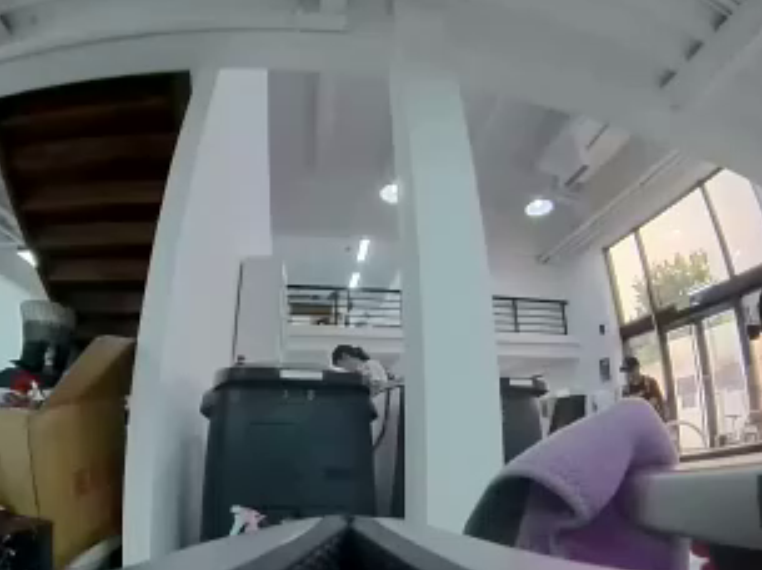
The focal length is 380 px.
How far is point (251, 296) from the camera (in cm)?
227.9
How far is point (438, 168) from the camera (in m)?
1.129
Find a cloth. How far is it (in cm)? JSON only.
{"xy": [553, 501], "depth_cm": 14.5}
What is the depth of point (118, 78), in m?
1.636
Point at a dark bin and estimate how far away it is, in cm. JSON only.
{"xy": [291, 431], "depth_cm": 113.3}
